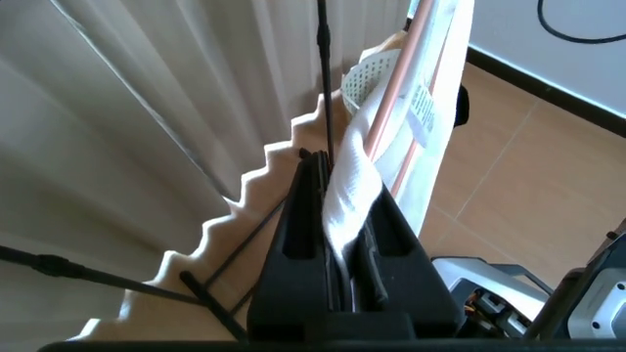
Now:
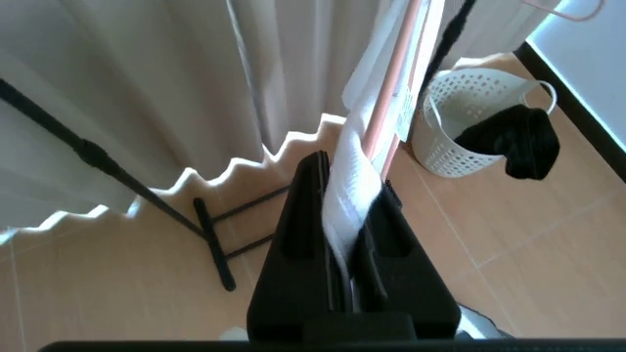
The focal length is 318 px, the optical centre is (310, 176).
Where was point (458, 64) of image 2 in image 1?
[362, 57]
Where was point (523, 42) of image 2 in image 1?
[407, 19]
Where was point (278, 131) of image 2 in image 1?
[231, 180]
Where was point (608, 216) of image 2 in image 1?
[539, 129]
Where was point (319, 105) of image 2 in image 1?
[256, 141]
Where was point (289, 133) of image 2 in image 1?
[242, 176]
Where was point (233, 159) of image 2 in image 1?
[204, 224]
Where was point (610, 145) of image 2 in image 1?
[512, 71]
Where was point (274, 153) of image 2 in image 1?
[237, 199]
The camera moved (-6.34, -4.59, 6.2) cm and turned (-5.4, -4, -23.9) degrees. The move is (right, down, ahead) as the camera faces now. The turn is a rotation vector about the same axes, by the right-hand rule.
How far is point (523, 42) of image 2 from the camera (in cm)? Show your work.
Same point in image 1: (407, 19)
Lens distortion: small
With the camera's turn undone = (407, 19) rotated by (5.4, 4, 23.9) degrees = (503, 38)
Disparity in x = 503 - 523 = -20 px
Pixels from centre = 503 - 310 = 193 px
Depth = (focal length × move right - pixels from centre × move ahead) / disparity = (318 × (-6.34) - 193 × 6.2) / (-20) = (-2016.12 - 1196.6) / (-20) = -3212.72 / (-20) = 160.6 cm
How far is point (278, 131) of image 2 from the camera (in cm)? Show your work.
Same point in image 1: (231, 180)
Lens distortion: small
With the camera's turn undone = (231, 180) rotated by (5.4, 4, 23.9) degrees = (264, 123)
Disparity in x = 264 - 278 = -14 px
Pixels from centre = 264 - 310 = -46 px
Depth = (focal length × move right - pixels from centre × move ahead) / disparity = (318 × (-6.34) - (-46) × 6.2) / (-14) = (-2016.12 - (-285.2)) / (-14) = -1730.92 / (-14) = 123.6 cm
